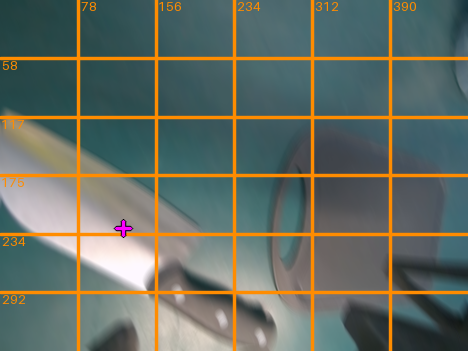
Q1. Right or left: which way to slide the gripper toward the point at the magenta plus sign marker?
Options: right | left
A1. left

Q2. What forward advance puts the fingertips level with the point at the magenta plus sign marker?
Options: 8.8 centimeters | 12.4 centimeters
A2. 8.8 centimeters

